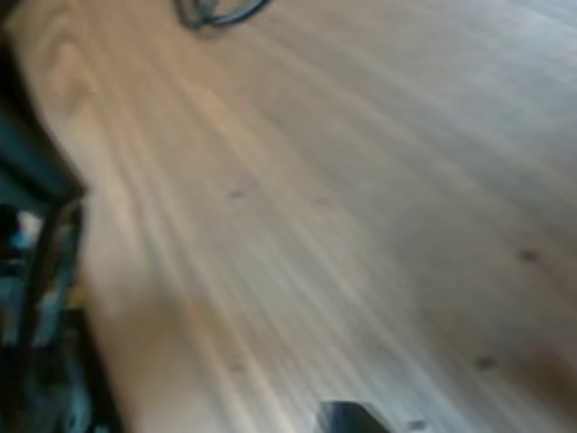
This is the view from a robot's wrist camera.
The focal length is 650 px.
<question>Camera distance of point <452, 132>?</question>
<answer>approx. 273 mm</answer>
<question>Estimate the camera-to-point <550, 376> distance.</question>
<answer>approx. 226 mm</answer>
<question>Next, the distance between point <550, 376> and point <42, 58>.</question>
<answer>approx. 704 mm</answer>
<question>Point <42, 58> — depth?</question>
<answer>approx. 760 mm</answer>
